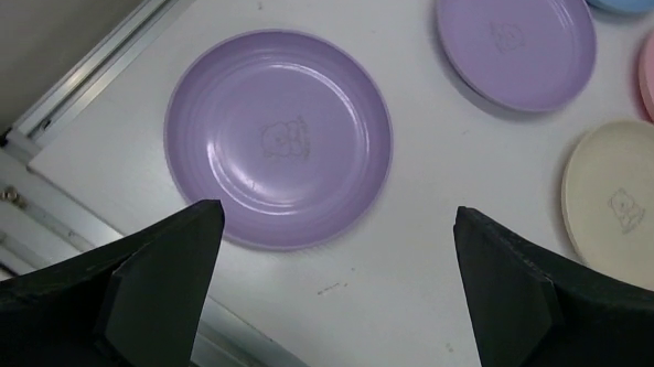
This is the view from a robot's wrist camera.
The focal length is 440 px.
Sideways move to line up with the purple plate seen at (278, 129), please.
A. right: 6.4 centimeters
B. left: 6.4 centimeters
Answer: B.
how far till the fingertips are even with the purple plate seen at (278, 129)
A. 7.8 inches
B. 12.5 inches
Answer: A.
